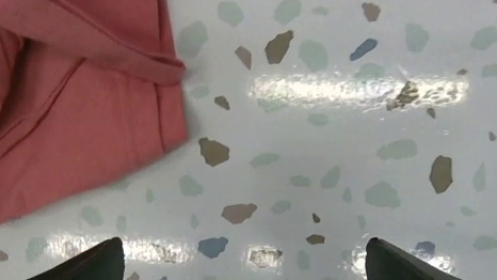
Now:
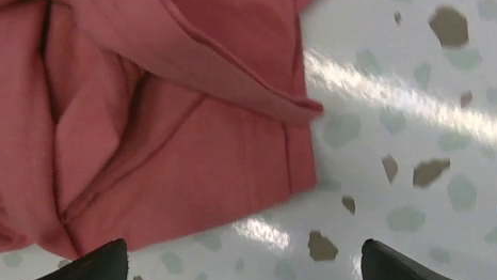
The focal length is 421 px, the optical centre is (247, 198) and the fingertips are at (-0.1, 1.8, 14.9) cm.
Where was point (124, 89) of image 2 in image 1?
[2, 56]
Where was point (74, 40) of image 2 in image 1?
out of view
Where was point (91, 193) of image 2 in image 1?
out of view
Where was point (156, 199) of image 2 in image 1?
[46, 162]
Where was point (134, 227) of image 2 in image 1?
[29, 190]
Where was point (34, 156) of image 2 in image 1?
out of view
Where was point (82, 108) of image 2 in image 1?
out of view
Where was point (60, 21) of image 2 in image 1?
out of view
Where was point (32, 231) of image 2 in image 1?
out of view
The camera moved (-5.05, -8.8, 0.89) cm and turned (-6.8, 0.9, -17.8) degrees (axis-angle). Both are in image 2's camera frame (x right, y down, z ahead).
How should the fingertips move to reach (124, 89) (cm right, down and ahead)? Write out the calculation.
In image 1: (2, 56)
Lens distortion: small
With the camera's turn undone = (2, 56) rotated by (6.8, -0.9, 17.8) degrees = (45, -79)
Shift in y = -79 - 89 = -168 px
Pixels from centre = -79 - 198 = -277 px
Depth = (focal length × move down - pixels from centre × move ahead) / shift = (421 × (-8.8) - (-277) × 0.89) / (-168) = (-3704.8 - (-246.53)) / (-168) = -3458.27 / (-168) = 20.6 cm
Right of the camera = (x - centre x) × depth / focal length = (124 - 247) × 20.6 / 421 = -6.0 cm
Down from the camera = (y - centre y) × depth / focal length = (89 - 198) × 20.6 / 421 = -5.3 cm
From the fingertips = (right, down, depth) - fingertips = (-6.0, -5.3, 20.6) - (-0.1, 1.8, 14.9) = (-5.9, -7.1, 5.7) cm
Would the fingertips close on that exact spot? no
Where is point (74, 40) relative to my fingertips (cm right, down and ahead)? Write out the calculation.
In image 1: out of view, so can't triangulate
Depth by eye ≈ 21.9 cm
Right of the camera = (x - centre x) × depth / focal length = (74 - 247) × 21.9 / 421 = -9.0 cm
Down from the camera = (y - centre y) × depth / focal length = (40 - 198) × 21.9 / 421 = -8.2 cm
From the fingertips = (right, down, depth) - fingertips = (-9.0, -8.2, 21.9) - (-0.1, 1.8, 14.9) = (-8.9, -10.0, 7.0) cm
Would the fingertips close on that exact spot? no
